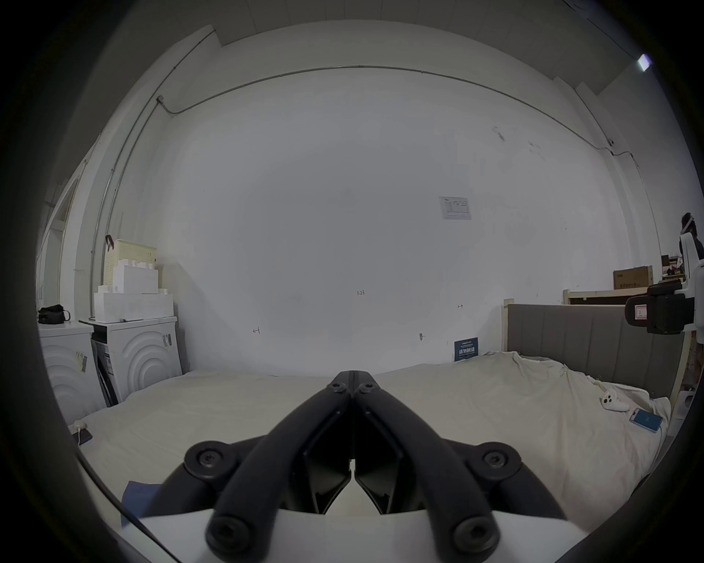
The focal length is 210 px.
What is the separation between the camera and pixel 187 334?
1155 mm

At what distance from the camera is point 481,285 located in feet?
3.87

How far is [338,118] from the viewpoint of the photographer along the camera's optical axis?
1.26 m

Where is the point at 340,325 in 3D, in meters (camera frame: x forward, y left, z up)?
(1.160, 0.067, -0.247)

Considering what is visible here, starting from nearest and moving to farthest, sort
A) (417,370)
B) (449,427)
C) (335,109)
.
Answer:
(449,427) → (417,370) → (335,109)

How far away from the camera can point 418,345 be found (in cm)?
115.0

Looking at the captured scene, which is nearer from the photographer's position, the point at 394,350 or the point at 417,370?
the point at 417,370

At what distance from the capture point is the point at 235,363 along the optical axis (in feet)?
3.73

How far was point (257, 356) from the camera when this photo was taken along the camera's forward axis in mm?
1143

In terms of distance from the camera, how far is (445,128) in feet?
4.16

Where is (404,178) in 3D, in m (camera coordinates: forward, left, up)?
(1.229, -0.343, 0.679)

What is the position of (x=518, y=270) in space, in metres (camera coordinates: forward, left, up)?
(1.185, -1.192, 0.083)

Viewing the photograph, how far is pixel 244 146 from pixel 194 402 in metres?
1.70

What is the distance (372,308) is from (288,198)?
2.814 ft

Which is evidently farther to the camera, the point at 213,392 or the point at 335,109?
the point at 335,109

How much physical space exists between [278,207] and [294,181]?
0.20 meters

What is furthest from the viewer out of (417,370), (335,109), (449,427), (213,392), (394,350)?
(335,109)

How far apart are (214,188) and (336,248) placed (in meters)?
1.07

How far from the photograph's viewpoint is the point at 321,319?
1163 mm

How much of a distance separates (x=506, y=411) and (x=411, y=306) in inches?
30.16

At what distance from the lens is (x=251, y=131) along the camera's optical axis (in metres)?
1.26

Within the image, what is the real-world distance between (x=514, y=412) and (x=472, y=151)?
5.619ft
